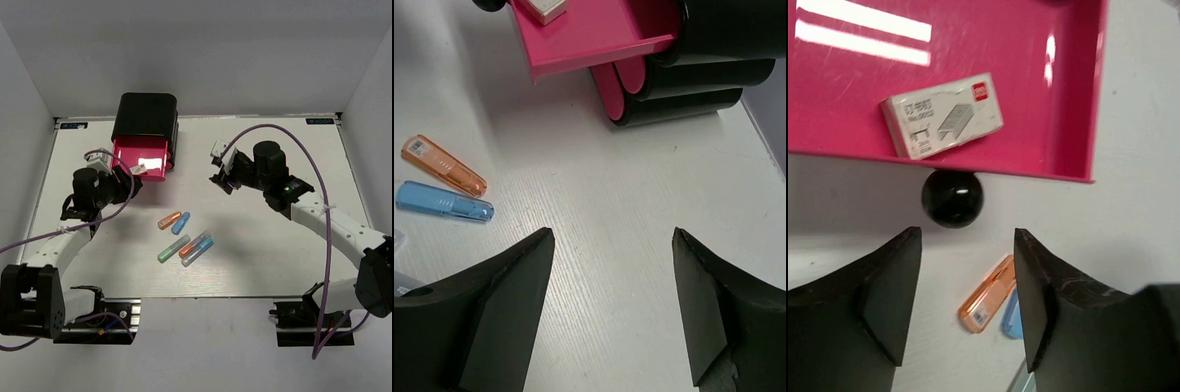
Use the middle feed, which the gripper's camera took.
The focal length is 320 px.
Input: In image terms, is the drawer at (593,32) left of the end effector? Yes or no?
Output: Yes.
Input: Distance the end effector must still advance to come level with the drawer at (593,32)? Use metres. Tell me briefly.
Output: The drawer at (593,32): 0.225 metres.
